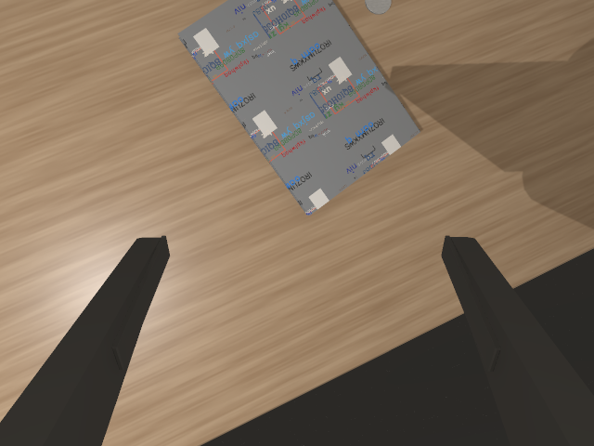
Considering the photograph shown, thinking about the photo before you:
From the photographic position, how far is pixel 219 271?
0.383m

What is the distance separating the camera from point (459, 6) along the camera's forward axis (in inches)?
16.22

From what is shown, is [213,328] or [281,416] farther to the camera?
[281,416]

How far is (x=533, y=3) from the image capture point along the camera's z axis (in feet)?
1.390

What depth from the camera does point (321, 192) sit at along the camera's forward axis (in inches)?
15.17

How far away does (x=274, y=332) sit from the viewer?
39.2 centimetres

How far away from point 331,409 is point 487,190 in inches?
24.80

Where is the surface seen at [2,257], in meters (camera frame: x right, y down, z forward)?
(-0.228, 0.027, 0.355)

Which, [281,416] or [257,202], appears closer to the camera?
[257,202]

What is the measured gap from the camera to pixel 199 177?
1.241 ft

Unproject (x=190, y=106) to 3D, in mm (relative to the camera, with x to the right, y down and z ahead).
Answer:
(-87, -95, 376)

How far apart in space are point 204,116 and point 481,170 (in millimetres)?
251

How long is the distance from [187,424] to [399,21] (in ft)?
1.278

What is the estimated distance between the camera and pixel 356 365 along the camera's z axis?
0.405 metres

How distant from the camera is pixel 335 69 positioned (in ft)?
1.262

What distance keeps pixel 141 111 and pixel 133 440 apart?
26.8 centimetres

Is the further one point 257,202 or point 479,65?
point 479,65
